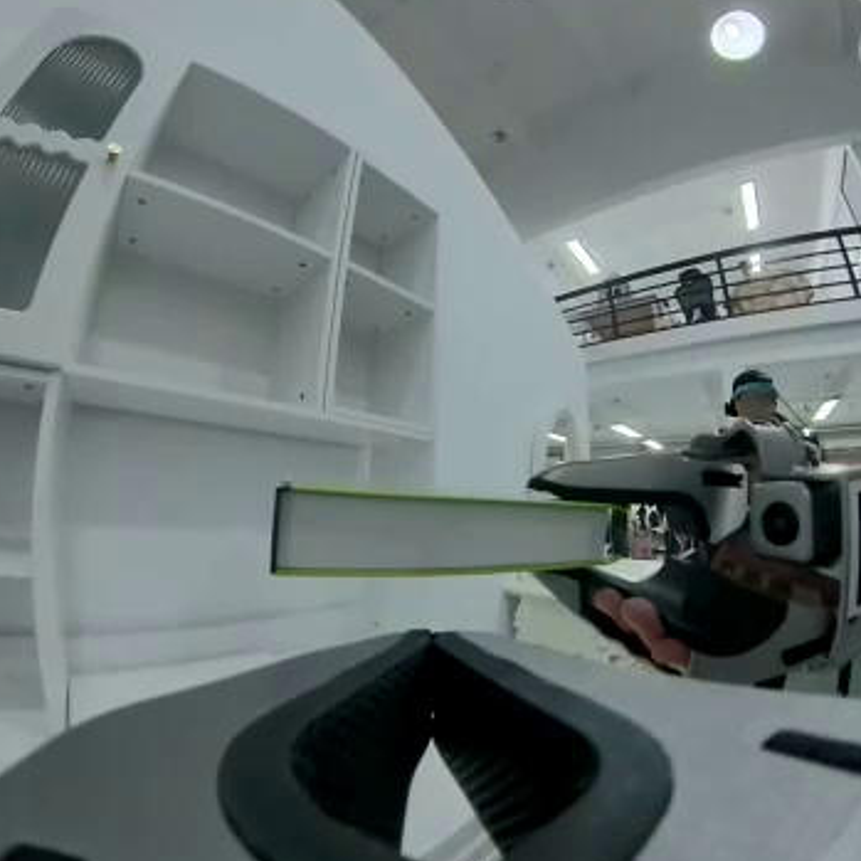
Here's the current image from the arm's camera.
**Question:** How wide does the hand have to open to take the book at (437, 531)?
**Answer:** 2.9 cm wide.

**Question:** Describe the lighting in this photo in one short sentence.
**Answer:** The indoor space is lit by bright white ceiling lights.

**Question:** What's the z-distance of the book at (437, 531) from the camera?
**Answer:** 13.6 cm from the camera.

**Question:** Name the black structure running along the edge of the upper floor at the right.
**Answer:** A metal railing

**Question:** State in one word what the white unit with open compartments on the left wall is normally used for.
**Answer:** Storage

